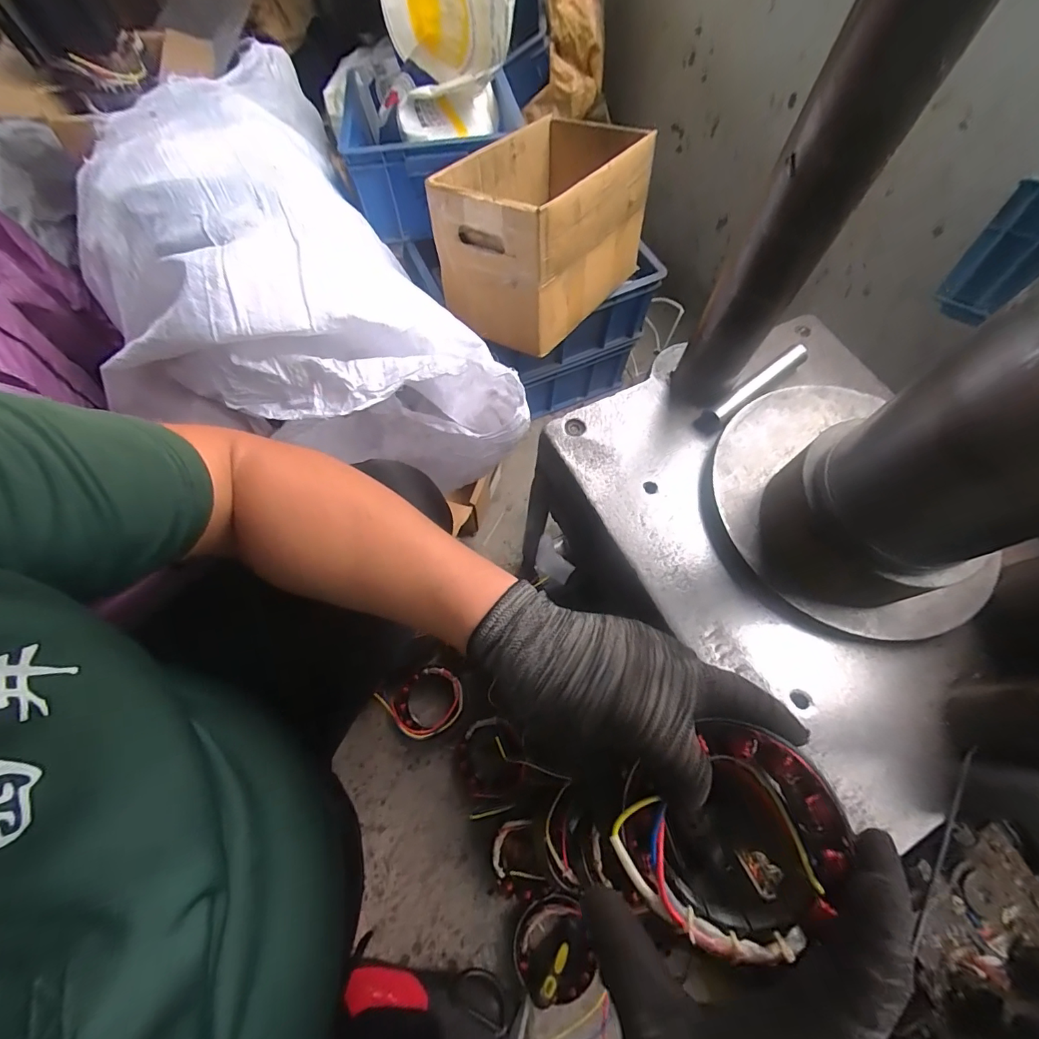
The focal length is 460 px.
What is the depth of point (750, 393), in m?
0.49
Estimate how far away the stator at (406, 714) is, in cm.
75.1
